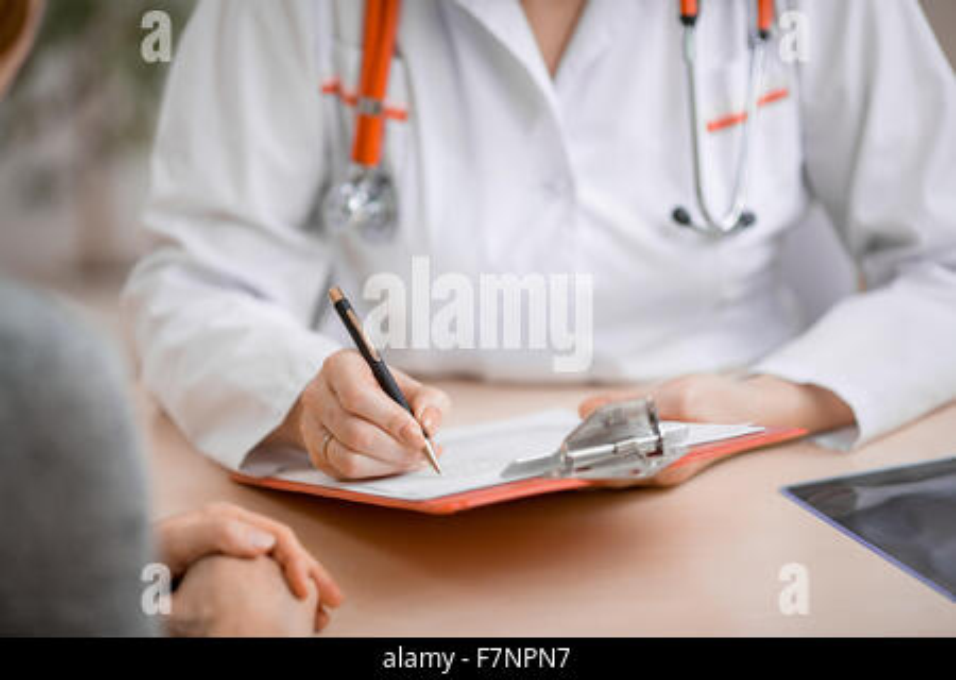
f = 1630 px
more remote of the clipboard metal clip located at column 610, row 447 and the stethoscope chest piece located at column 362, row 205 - the stethoscope chest piece
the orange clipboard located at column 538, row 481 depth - 889mm
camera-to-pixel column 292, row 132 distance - 1171mm
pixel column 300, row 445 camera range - 1008mm
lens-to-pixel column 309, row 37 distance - 1157mm
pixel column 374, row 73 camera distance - 1159mm
